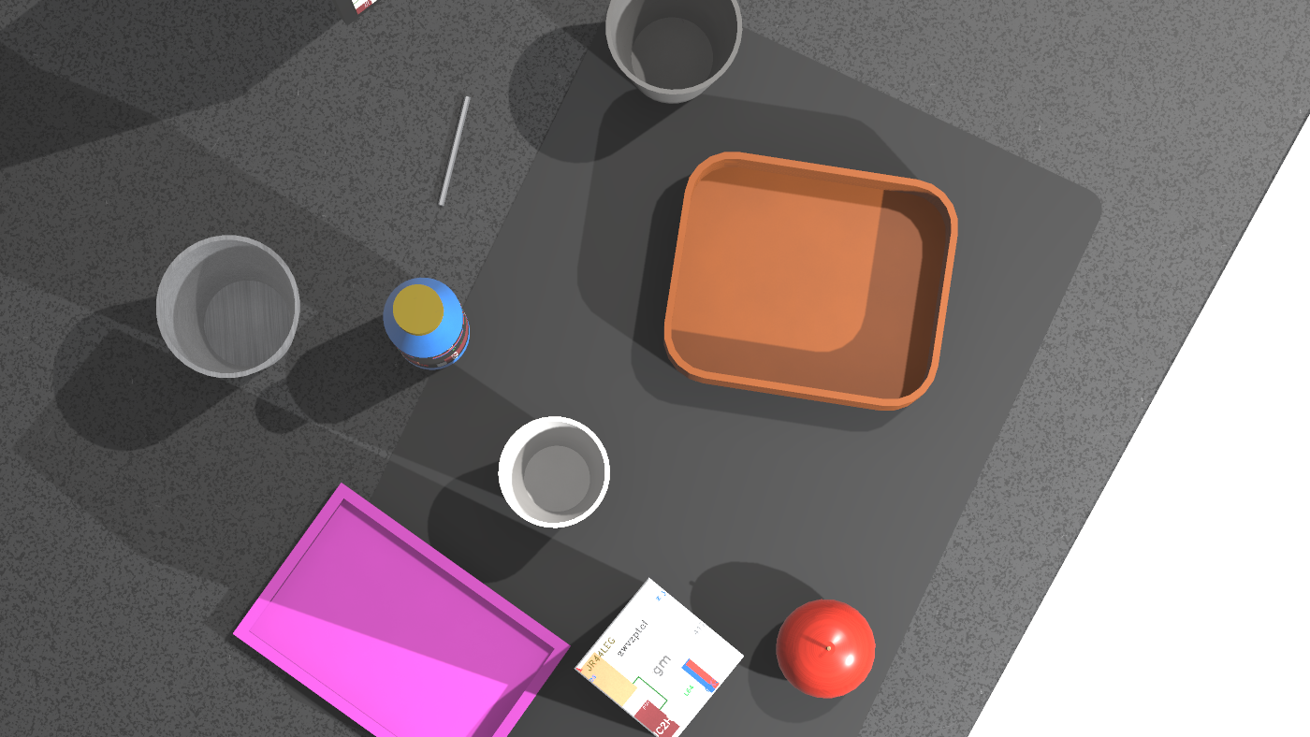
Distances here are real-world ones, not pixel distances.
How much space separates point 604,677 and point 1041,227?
442 mm

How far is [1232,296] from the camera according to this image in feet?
10.035

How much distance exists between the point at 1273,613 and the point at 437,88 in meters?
1.120

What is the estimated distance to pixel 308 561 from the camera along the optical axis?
2.213m

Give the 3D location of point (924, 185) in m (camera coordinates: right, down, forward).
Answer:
(0.171, -0.116, 2.198)

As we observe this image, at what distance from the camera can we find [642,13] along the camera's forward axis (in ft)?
7.255

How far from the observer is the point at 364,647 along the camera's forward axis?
2.209 metres

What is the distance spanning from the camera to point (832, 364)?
2226mm

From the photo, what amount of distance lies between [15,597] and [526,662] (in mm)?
330

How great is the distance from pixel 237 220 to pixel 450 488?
0.730 ft

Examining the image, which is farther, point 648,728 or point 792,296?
point 792,296

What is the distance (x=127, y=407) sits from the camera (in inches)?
87.58

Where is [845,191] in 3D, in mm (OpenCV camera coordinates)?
(123, -115, 2235)

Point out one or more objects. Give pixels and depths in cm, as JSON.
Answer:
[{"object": "cup", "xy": [554, 471], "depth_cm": 221.8}]

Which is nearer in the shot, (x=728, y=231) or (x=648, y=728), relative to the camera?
(x=648, y=728)

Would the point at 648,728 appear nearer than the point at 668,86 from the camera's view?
Yes

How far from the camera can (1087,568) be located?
9.967ft

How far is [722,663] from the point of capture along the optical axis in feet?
6.666
